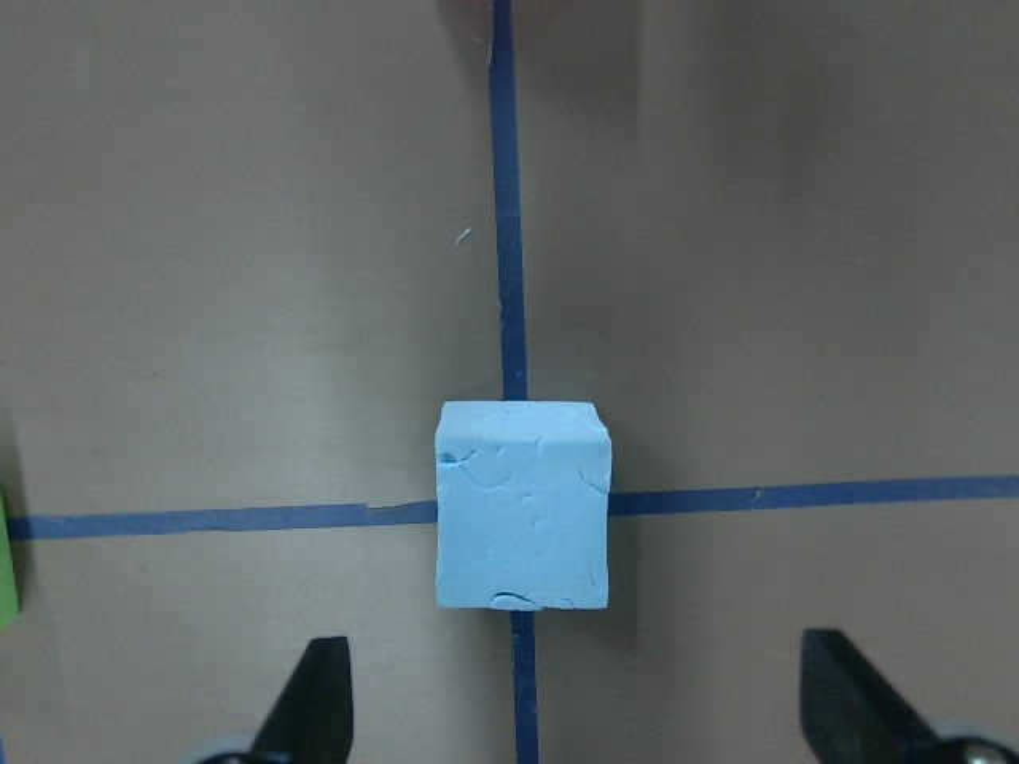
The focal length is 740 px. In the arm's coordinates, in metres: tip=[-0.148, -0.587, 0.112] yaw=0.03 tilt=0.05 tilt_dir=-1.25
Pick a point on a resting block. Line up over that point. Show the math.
Resting block: at (521, 465)
Where the gripper would land: (548, 513)
Error right in the image ≈ -0.008 m
Error up in the image ≈ 0.017 m
Image right, in the arm's axes = (cos(yaw), sin(yaw)) = (cos(0.03), sin(0.03)) = (1.000, 0.030)
Image up, in the arm's axes = (-sin(yaw), cos(yaw)) = (-0.030, 1.000)
Move = error right · image right + error up · image up = -0.008 · (1.000, 0.030) + 0.017 · (-0.030, 1.000) = (-0.009, 0.017) m
Goal = tip + move = (-0.148, -0.587) + (-0.009, 0.017) = (-0.157, -0.570) m
Distance to move = √((-0.009)² + 0.017²) = 0.019 m
Lined up before the move (within 0.02 m)? 0.019 < 0.02, so yes
